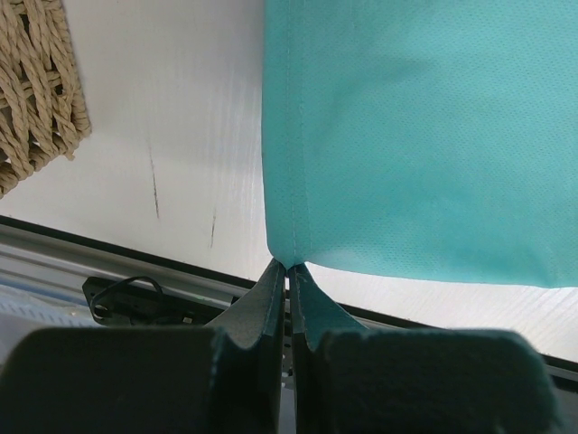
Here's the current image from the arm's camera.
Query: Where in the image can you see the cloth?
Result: [415, 136]
